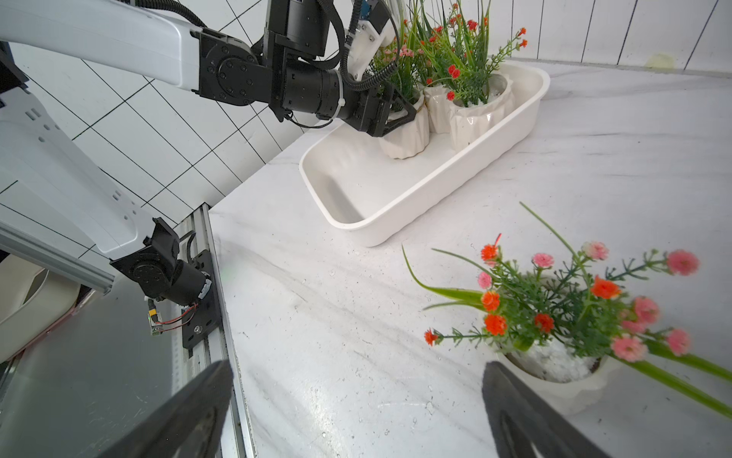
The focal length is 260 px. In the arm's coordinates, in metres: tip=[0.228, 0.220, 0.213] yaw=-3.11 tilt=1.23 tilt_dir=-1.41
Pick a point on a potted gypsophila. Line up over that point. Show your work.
Potted gypsophila: at (565, 326)
Spot straight below the gripper: (433, 438)
Error right in the picture ≈ 0.097 m
Error up in the picture ≈ 0.034 m
Picture right, in the arm's axes = (cos(yaw), sin(yaw)) = (cos(-3.11), sin(-3.11)) = (-1.000, -0.032)
Picture up, in the arm's axes = (-sin(yaw), cos(yaw)) = (0.032, -1.000)
Move = error right × picture right + error up × picture up = 0.097 × (-1.000, -0.032) + 0.034 × (0.032, -1.000) = (-0.096, -0.037) m
Target = tip + move = (0.228, 0.220) + (-0.096, -0.037) = (0.132, 0.183) m
Length of the move = √((-0.096)² + (-0.037)²) = 0.103 m
Lined up before the move (within 0.02 m)? 0.103 ≥ 0.02, so no
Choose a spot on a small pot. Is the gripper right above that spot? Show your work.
Small pot: at (471, 120)
Spot straight below the gripper: (433, 438)
Error right in the picture ≈ 0.125 m
Error up in the picture ≈ 0.317 m
Picture right, in the arm's axes = (cos(yaw), sin(yaw)) = (cos(-3.11), sin(-3.11)) = (-1.000, -0.032)
Picture up, in the arm's axes = (-sin(yaw), cos(yaw)) = (0.032, -1.000)
Move = error right × picture right + error up × picture up = 0.125 × (-1.000, -0.032) + 0.317 × (0.032, -1.000) = (-0.115, -0.321) m
Target = tip + move = (0.228, 0.220) + (-0.115, -0.321) = (0.113, -0.101) m
Length of the move = √((-0.115)² + (-0.321)²) = 0.341 m
Lined up (within 0.02 m)? 0.341 ≥ 0.02, so no
